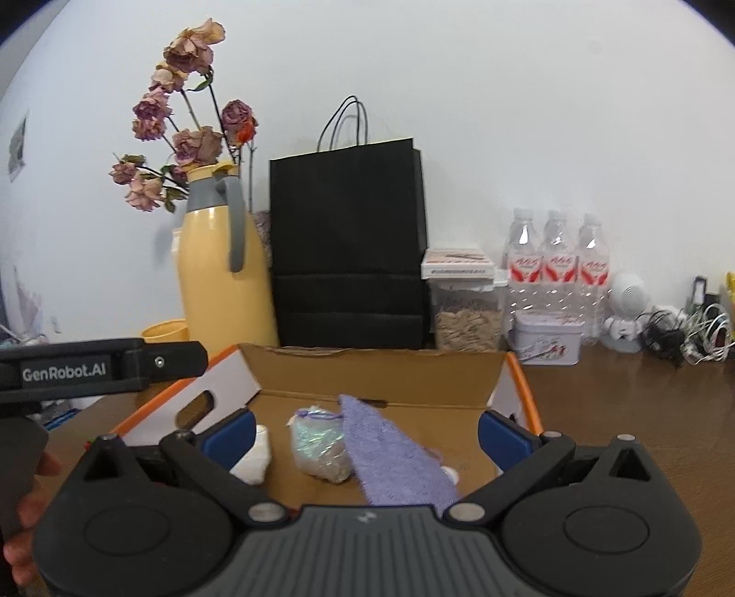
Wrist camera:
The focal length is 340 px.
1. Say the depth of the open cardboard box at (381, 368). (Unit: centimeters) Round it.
37cm.
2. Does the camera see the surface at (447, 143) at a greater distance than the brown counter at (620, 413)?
Yes.
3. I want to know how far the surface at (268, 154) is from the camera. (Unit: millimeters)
594mm.
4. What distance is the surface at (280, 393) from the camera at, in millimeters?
415mm.
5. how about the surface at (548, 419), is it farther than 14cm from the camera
Yes.
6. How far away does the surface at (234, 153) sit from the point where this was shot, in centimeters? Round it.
39cm.
